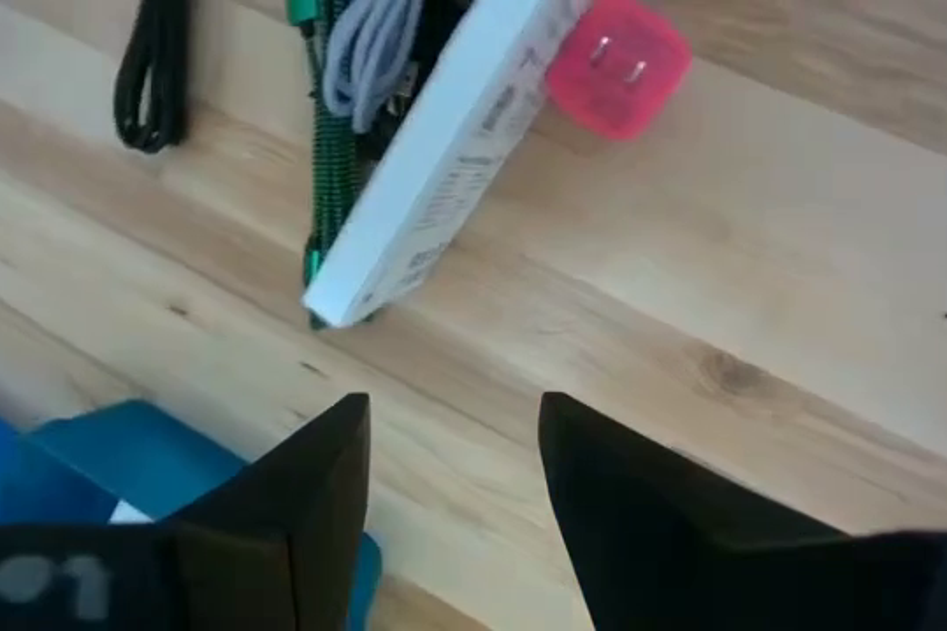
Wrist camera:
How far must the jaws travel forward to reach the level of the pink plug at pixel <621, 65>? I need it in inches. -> 3.5
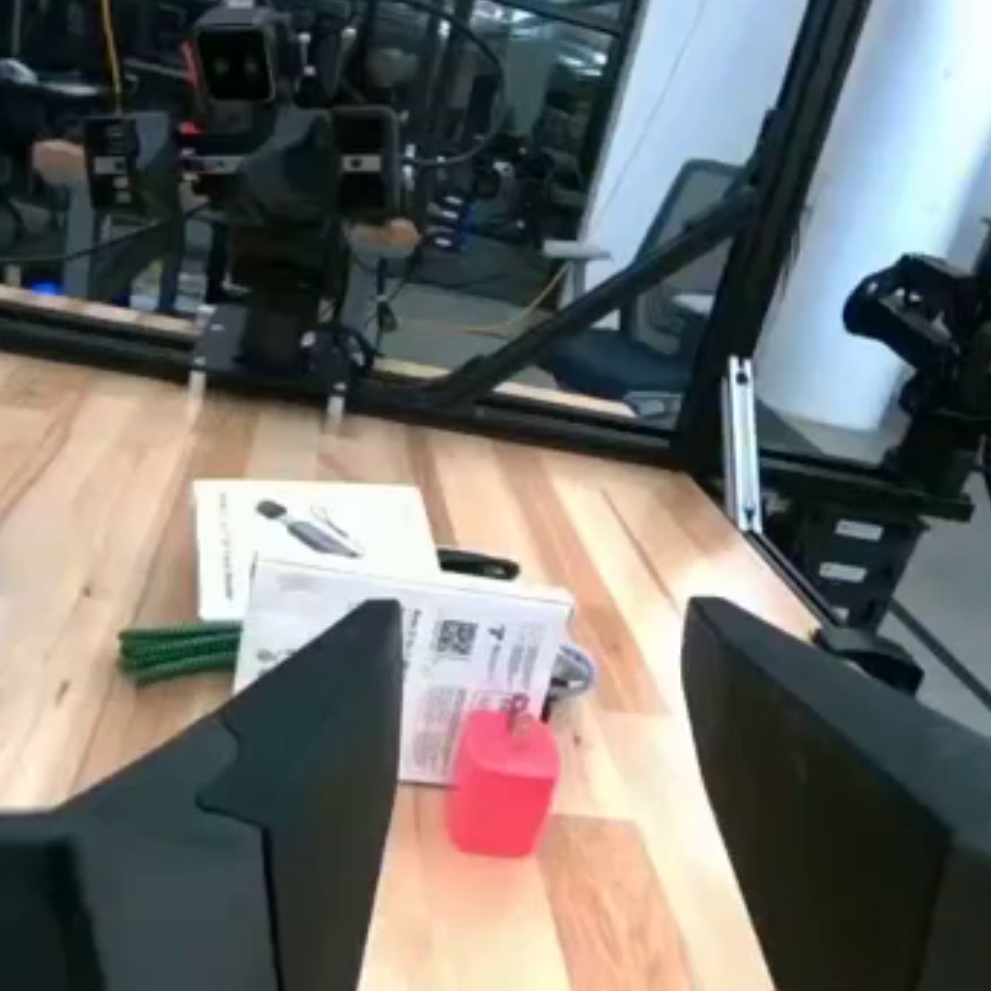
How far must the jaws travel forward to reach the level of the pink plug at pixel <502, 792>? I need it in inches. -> 6.6
